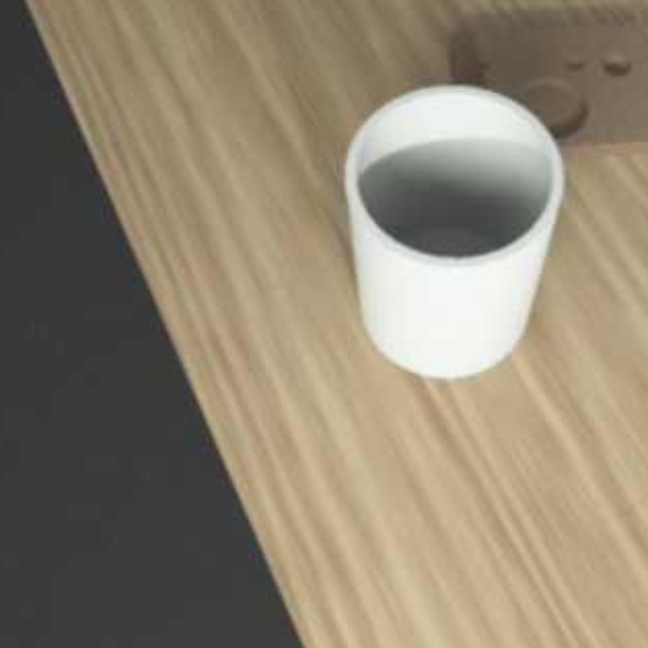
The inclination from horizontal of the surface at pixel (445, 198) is 90°.
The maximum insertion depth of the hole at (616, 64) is 0.9 centimeters.
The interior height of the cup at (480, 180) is 10.4 centimeters.
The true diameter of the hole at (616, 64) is 1.6 centimeters.
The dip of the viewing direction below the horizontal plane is 65°.
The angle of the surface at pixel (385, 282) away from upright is 0°.
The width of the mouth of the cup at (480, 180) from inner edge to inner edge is 7.5 centimeters.
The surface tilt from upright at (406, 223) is 1°.
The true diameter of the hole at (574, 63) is 1.0 centimeters.
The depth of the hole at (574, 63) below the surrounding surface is 0.4 centimeters.
